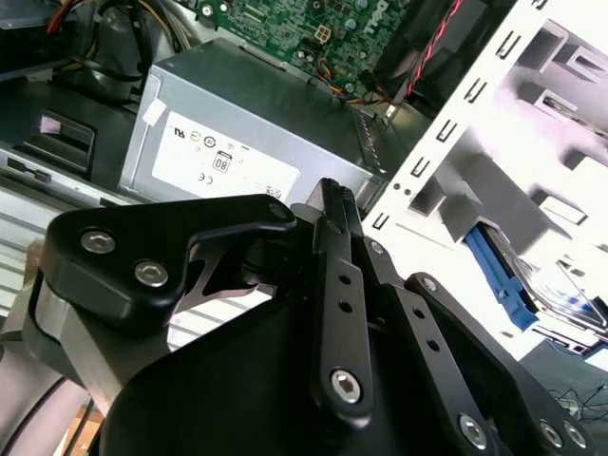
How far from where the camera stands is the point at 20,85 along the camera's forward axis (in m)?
0.300

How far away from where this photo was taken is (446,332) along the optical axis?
105 mm

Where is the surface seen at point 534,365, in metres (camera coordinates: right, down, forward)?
(1.049, 0.633, 1.688)

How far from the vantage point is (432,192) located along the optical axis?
0.356m

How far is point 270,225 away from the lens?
0.349ft

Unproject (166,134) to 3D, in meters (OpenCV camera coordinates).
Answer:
(-0.076, -0.051, 0.208)

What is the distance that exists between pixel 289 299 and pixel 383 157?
0.589 ft

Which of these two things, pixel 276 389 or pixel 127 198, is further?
pixel 127 198

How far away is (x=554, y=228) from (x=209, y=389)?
0.863 feet

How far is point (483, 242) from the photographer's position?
345 mm

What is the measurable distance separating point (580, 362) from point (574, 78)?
1845 millimetres

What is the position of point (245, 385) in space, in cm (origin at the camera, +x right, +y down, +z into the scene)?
(-1.0, 2.8, 6.5)

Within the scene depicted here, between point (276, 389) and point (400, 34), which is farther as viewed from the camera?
point (400, 34)

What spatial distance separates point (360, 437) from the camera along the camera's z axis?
0.063 meters

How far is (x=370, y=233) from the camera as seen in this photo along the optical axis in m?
0.219

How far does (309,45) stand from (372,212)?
0.168 m

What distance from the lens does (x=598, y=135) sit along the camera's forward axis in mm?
337

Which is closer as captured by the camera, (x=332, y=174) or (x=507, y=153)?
(x=332, y=174)

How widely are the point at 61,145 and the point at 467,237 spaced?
34.1 centimetres

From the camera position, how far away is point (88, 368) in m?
0.070

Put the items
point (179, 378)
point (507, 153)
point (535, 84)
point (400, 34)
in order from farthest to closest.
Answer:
point (507, 153) → point (535, 84) → point (400, 34) → point (179, 378)

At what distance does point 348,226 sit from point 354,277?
0.119 ft

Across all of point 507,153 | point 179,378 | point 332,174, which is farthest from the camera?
point 507,153
